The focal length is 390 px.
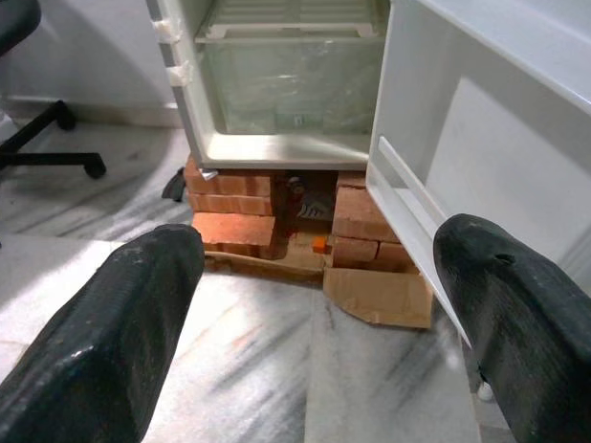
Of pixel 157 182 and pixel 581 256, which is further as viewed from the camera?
pixel 157 182

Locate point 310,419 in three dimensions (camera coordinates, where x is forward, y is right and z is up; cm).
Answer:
(73.1, 2.7, -37.5)

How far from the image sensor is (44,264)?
0.97 m

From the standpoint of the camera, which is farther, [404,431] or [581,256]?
[404,431]

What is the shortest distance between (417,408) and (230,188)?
60.3cm

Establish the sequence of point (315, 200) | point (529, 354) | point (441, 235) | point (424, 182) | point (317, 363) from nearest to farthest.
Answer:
1. point (529, 354)
2. point (441, 235)
3. point (424, 182)
4. point (317, 363)
5. point (315, 200)

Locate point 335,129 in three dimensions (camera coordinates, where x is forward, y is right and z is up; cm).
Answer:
(87.0, 8.8, 20.4)

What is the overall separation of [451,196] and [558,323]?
57.3cm

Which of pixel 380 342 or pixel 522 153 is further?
pixel 380 342

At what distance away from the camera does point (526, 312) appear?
0.212 feet

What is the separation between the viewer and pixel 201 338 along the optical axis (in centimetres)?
83.6

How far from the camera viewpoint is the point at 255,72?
0.78 m

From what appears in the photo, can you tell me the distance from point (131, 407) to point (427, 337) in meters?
0.85

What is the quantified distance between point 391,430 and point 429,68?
62.4cm

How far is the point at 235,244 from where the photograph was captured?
91.5 cm

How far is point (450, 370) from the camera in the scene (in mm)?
781

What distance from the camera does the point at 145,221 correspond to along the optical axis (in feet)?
3.44

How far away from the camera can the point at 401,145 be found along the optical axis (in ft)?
2.00

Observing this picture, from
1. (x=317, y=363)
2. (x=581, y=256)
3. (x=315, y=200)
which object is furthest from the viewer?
(x=315, y=200)

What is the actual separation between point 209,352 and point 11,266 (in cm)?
57.5

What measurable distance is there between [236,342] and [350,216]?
0.36 m

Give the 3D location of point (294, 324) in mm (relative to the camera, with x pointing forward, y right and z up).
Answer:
(852, -4, -227)

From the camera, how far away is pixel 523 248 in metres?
0.08
